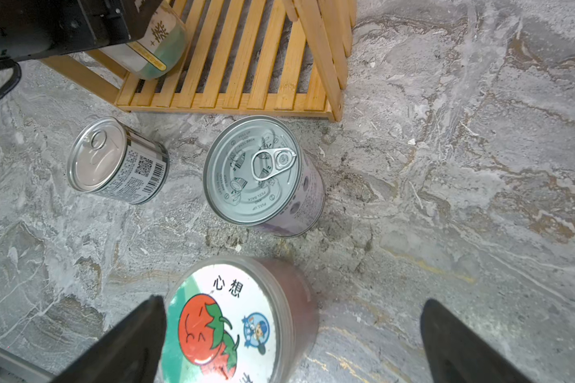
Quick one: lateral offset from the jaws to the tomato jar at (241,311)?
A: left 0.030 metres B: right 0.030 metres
A
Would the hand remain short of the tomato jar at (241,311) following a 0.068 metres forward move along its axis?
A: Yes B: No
B
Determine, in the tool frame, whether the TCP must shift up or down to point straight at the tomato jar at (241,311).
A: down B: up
A
